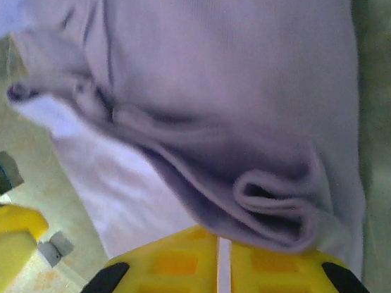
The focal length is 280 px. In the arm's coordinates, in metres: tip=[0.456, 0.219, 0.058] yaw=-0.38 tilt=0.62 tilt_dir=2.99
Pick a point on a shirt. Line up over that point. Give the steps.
Shirt: at (277, 202)
Where the gripper would land: (271, 175)
Gap right in the image ≈ 0.014 m
Gap up in the image ≈ 0.018 m (measured in the arm's xy plane; from this camera angle, the point appears below the landing spot)
Image right, in the arm's axes = (cos(yaw), sin(yaw)) = (cos(-0.38), sin(-0.38)) = (0.929, -0.371)
Image up, in the arm's axes = (-sin(yaw), cos(yaw)) = (0.371, 0.929)
Move = gap right × image right + gap up × image up = 0.014 × (0.929, -0.371) + 0.018 × (0.371, 0.929) = (0.020, 0.012) m
Goal = tip + move = (0.456, 0.219) + (0.020, 0.012) = (0.476, 0.231) m
Length of the move = √(0.020² + 0.012²) = 0.023 m
Lined up before moving (within 0.02 m)? 0.023 ≥ 0.02, so no
